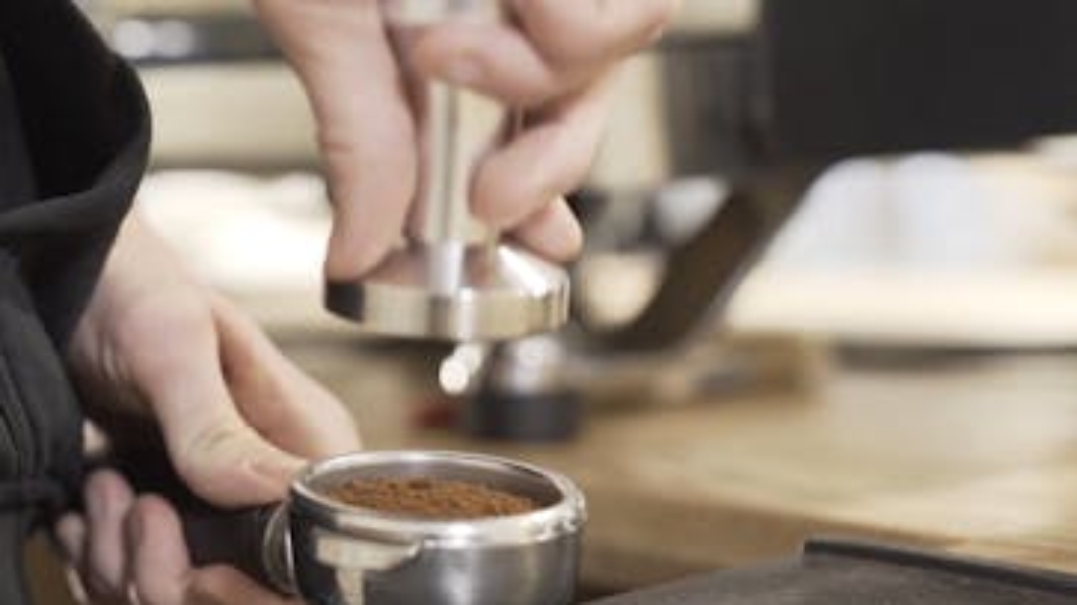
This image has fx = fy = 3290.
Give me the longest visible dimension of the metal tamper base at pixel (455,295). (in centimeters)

5.8

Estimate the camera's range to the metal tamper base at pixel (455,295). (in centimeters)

78.7

